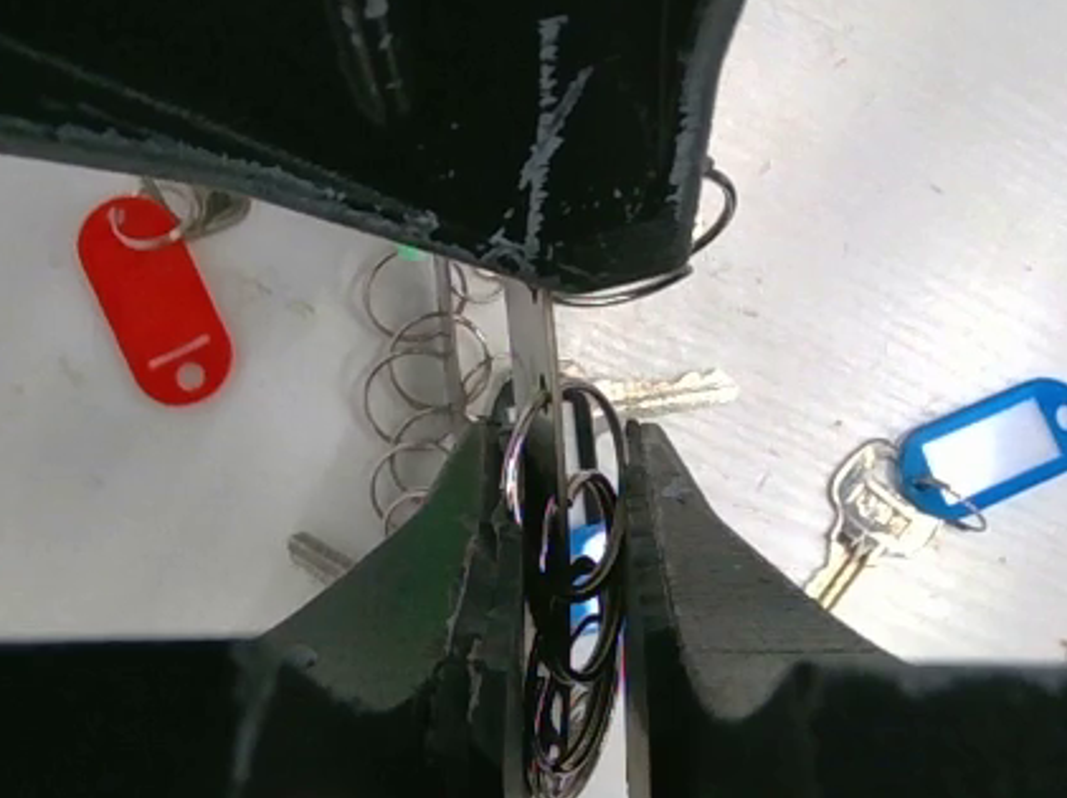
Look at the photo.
(1) If someone blew on the blue tag at (1009, 442) from the side facing away from the middle of the photo, which way would it drift in the image, right or left?
Options: right | left
Solution: left
(2) Tearing strips off a print of this image starting at its top, which of the red tag at (135, 262) or the blue tag at (1009, 442) is torn away first?
Options: the blue tag | the red tag
Solution: the red tag
(3) Moving from the blue tag at (1009, 442) to the red tag at (135, 262), does the horizontal pixel coordinate increase?
Options: no | yes
Solution: no
